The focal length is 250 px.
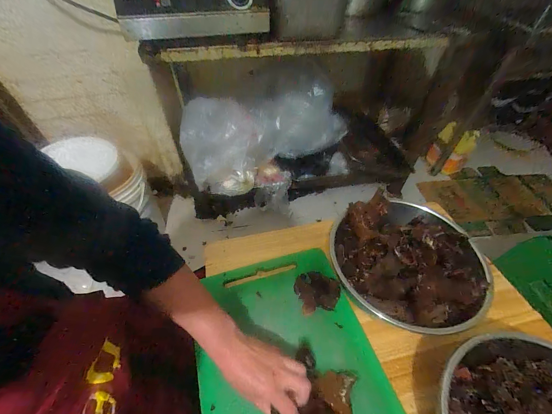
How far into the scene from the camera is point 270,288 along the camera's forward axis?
22.19 inches

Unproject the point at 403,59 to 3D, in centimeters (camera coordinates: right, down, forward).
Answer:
(46.9, -54.5, 94.1)

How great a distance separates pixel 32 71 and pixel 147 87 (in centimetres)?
38.8

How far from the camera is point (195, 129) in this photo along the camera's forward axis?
0.978 m

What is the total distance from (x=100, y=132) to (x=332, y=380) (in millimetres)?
1375

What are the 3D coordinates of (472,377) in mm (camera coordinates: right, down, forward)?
(331, 287, 426)

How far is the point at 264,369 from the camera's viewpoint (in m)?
0.386

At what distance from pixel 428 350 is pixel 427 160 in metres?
1.503

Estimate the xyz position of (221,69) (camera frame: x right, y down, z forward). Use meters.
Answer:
(-0.197, -0.496, 0.923)

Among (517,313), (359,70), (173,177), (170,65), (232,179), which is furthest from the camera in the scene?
(173,177)

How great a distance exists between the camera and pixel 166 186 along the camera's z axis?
1585mm

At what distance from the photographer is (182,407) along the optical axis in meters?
0.384

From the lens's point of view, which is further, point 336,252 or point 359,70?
point 359,70

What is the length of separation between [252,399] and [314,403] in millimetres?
111

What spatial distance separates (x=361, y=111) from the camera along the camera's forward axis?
119.1cm

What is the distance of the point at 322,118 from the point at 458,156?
976mm

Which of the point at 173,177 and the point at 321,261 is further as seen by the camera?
the point at 173,177

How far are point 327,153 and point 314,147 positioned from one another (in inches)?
3.11

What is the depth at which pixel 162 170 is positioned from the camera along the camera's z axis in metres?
1.534

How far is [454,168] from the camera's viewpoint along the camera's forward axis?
1652mm

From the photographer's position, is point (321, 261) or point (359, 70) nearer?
point (321, 261)

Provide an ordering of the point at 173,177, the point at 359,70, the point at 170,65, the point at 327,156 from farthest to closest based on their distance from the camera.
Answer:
the point at 173,177
the point at 327,156
the point at 359,70
the point at 170,65

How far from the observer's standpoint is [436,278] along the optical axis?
1.641 feet
